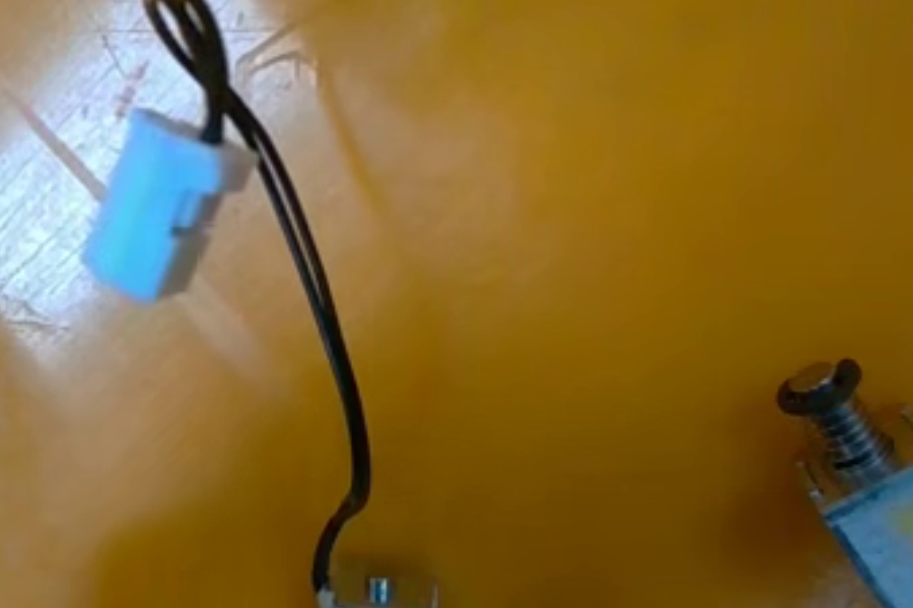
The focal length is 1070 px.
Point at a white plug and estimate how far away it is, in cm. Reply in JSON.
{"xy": [168, 204], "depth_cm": 9.9}
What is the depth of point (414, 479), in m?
0.10
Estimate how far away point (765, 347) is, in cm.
9.4
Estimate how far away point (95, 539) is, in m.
0.11
